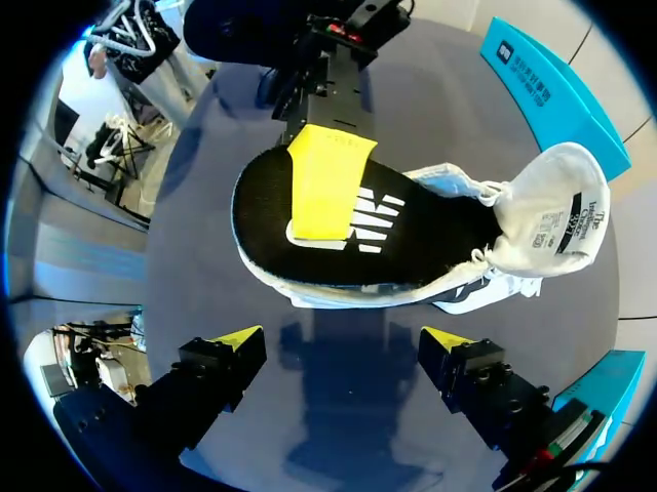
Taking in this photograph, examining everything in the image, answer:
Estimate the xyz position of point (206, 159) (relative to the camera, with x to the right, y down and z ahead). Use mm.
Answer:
(-196, -134, 245)

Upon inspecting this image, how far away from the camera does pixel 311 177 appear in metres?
0.067

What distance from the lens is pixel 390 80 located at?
256 millimetres

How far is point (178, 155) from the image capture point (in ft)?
0.831

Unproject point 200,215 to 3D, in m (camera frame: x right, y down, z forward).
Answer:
(-0.180, -0.046, 0.229)

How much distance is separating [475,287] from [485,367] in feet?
0.330

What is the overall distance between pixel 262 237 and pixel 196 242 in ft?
0.700

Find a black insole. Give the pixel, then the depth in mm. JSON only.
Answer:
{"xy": [276, 236], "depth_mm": 75}

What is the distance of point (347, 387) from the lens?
0.187 m

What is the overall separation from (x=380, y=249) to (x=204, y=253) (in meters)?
0.222

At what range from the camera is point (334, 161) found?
66 mm

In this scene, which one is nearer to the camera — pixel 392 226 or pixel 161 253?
pixel 392 226

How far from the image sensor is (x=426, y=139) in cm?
23.1

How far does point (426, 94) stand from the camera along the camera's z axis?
0.813ft

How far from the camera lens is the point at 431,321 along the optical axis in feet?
0.638

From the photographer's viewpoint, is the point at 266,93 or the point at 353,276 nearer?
the point at 353,276

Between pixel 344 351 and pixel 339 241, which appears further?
pixel 344 351

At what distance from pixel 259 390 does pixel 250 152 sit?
287 millimetres
